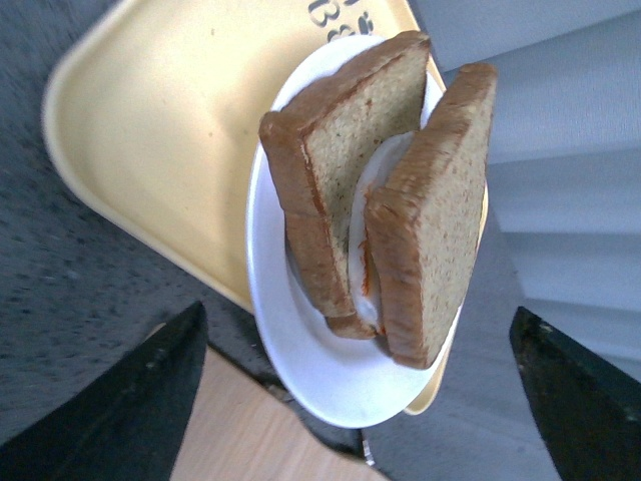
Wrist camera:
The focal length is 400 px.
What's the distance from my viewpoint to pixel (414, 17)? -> about 29.2 cm
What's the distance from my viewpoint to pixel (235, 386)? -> about 16.4 cm
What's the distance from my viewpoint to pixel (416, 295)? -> about 15.2 cm
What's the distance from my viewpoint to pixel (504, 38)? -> about 29.2 cm
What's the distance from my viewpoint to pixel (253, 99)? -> about 18.3 cm
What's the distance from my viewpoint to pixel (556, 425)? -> about 8.4 cm
